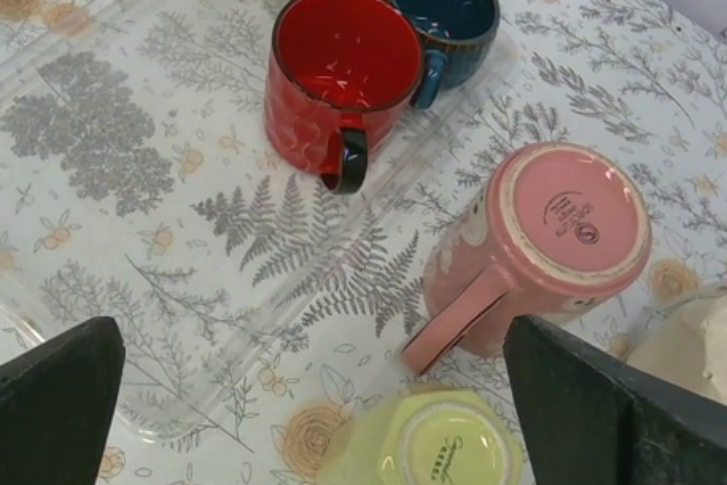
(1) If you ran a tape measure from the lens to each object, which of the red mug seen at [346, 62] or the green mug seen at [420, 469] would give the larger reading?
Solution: The red mug
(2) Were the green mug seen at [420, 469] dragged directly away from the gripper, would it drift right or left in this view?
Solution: Right
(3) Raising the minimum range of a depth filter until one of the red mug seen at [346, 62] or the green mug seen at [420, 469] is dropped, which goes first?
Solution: The green mug
